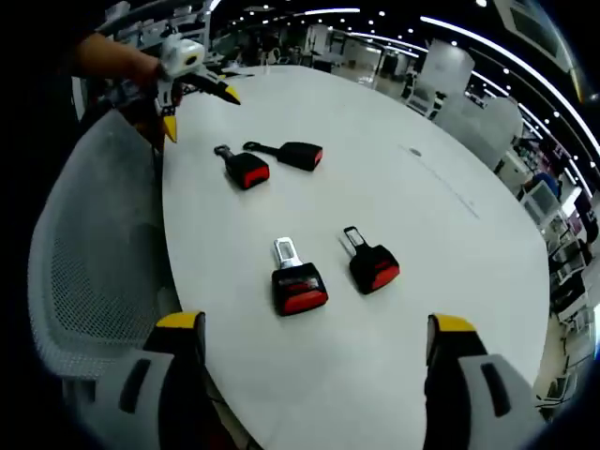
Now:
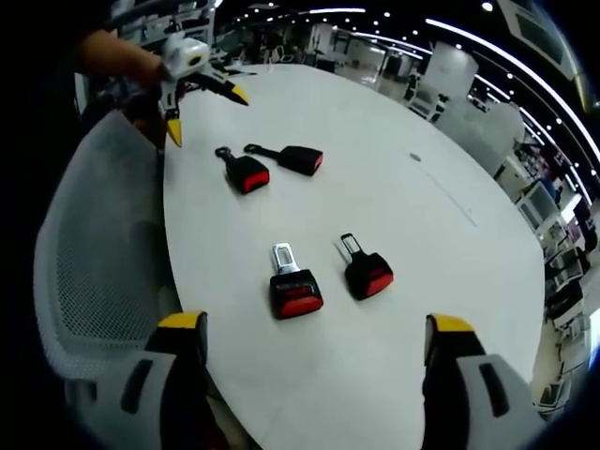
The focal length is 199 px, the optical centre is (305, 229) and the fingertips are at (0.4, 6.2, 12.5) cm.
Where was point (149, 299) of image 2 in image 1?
[149, 299]
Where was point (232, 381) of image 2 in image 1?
[235, 384]
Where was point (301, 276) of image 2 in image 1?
[304, 270]
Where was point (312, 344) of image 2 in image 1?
[317, 342]
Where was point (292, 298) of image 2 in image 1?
[295, 293]
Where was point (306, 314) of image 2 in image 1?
[310, 310]
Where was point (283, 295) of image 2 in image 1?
[286, 290]
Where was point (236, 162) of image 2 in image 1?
[235, 159]
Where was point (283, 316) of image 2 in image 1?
[286, 312]
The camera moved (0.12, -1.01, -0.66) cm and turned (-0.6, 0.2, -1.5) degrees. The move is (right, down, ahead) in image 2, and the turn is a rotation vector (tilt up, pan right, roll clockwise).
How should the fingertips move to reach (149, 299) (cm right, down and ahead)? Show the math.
Same point in image 1: (149, 299)
Lens distortion: too large to triangulate
Estimated depth: about 16.4 cm
Right of the camera: about -17.8 cm
Down from the camera: about 8.0 cm
From the fingertips = (right, down, depth) - fingertips = (-17.8, 8.0, 16.4) - (0.4, 6.2, 12.5) = (-18.2, 1.8, 3.9) cm
Between the fingers? no
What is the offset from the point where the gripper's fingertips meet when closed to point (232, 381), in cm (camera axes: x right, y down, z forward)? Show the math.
Same point in image 1: (235, 384)
Lens distortion: too large to triangulate
Estimated depth: about 14.6 cm
Right of the camera: about -7.3 cm
Down from the camera: about 15.2 cm
From the fingertips = (right, down, depth) - fingertips = (-7.3, 15.2, 14.6) - (0.4, 6.2, 12.5) = (-7.7, 9.0, 2.1) cm
Between the fingers? no
